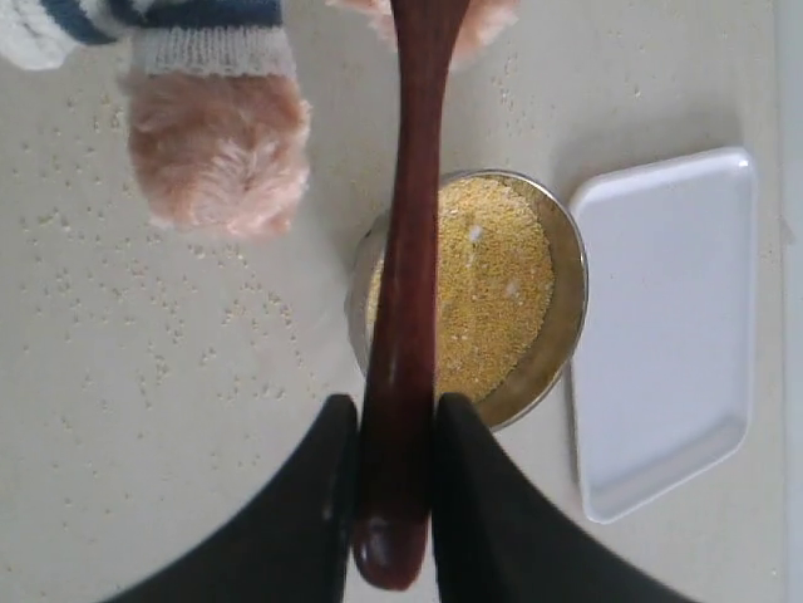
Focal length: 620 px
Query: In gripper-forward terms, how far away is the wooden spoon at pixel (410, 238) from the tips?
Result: roughly 0.6 cm
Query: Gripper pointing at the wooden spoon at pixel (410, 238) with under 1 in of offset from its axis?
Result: no
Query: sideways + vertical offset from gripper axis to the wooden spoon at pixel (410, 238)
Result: 0.3 cm to the right, then 3.9 cm up
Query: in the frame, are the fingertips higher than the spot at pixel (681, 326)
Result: no
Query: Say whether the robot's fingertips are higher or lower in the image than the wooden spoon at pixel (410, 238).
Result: lower
